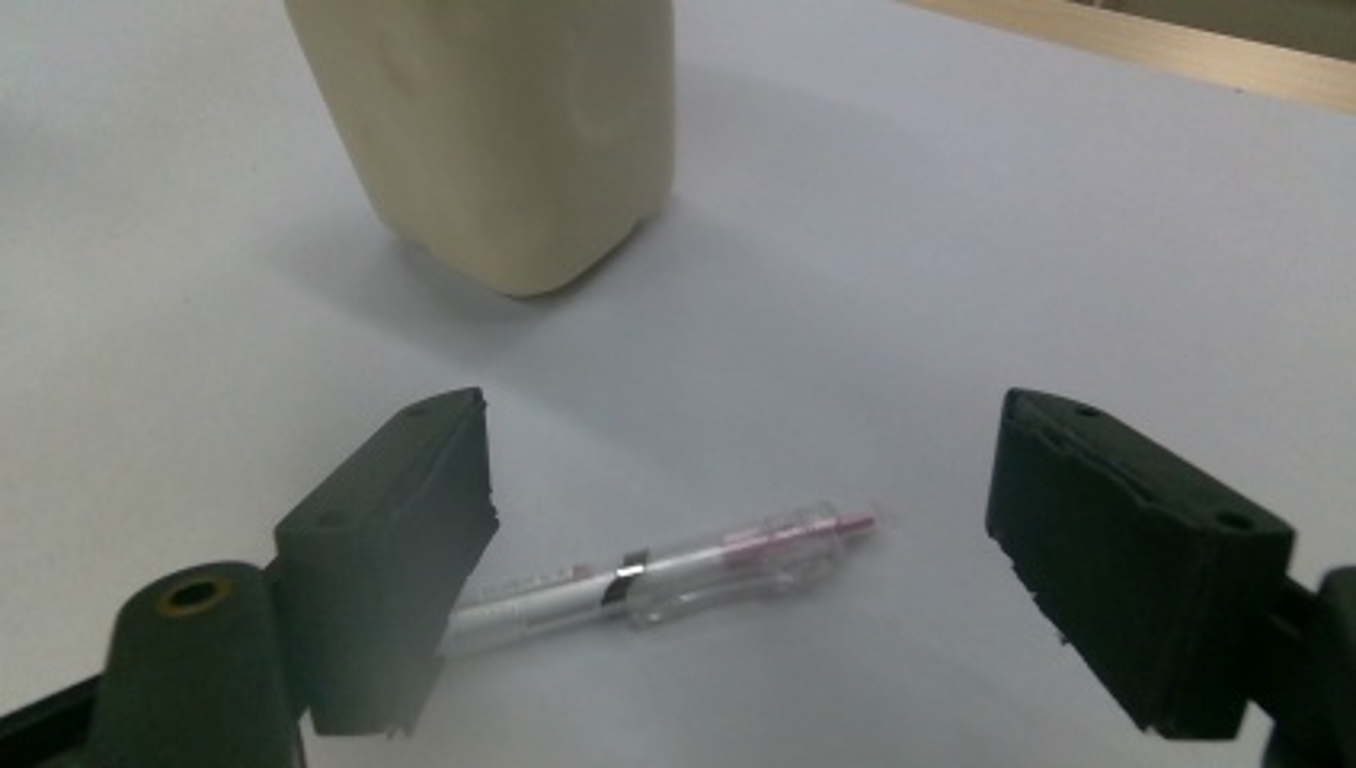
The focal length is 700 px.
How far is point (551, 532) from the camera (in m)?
0.17
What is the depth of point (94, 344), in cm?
20.7
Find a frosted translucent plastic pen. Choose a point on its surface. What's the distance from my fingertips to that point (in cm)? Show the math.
Where the fingertips would meet: at (731, 436), depth ≈ 11.2 cm
Frosted translucent plastic pen: at (778, 552), depth ≈ 15.5 cm
Forward = object depth - fingertip depth = 15.5 - 11.2 = 4.3 cm
Right of the fingertips ≈ 1.4 cm
Down from the fingertips ≈ 2.9 cm
Total distance = √(forward² + right² + down²) = √(4.3² + 1.4² + 2.9²) = 5.4 cm
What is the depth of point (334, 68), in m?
0.17
